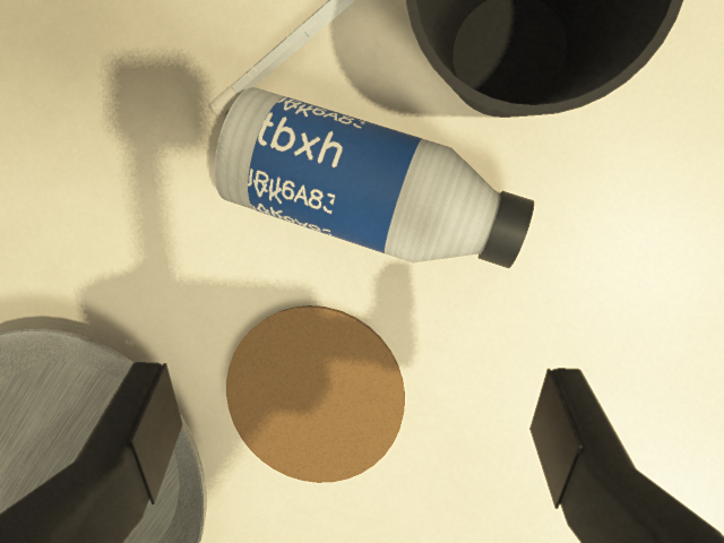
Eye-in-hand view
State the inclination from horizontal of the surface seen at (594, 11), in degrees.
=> 82 deg
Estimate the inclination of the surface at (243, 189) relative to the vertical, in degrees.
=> 49 deg
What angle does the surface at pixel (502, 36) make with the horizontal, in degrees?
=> 0 deg
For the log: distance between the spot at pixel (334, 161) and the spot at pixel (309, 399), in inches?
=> 5.0 inches
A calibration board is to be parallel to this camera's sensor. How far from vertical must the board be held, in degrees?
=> 78 deg
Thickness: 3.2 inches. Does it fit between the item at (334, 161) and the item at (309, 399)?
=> no
